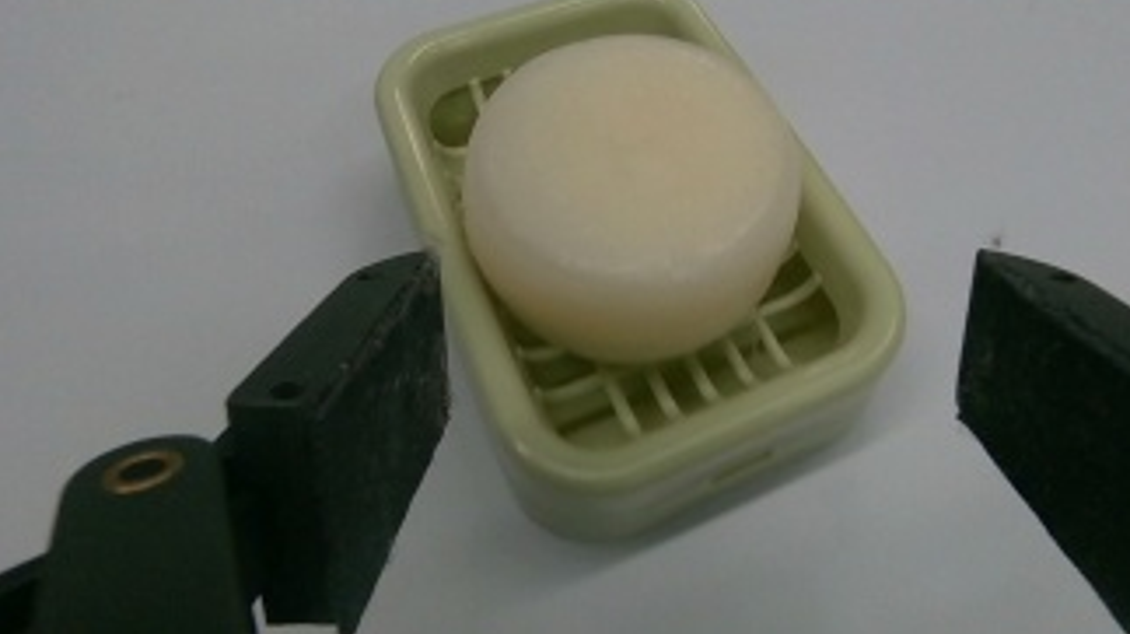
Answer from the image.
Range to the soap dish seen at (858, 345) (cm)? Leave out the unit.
14.5
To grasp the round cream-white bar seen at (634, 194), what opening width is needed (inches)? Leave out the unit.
2.6
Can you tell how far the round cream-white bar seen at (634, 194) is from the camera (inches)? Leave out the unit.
5.6
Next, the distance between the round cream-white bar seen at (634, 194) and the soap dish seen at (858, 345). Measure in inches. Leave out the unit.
2.0
